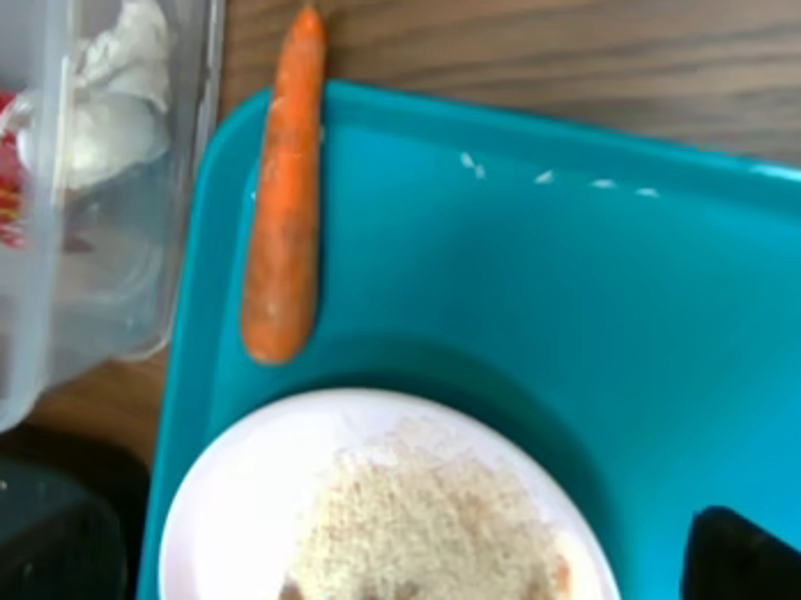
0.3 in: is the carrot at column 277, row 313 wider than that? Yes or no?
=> yes
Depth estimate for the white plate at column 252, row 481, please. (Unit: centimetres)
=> 30.5 cm
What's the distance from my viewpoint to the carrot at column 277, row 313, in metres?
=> 0.268 m
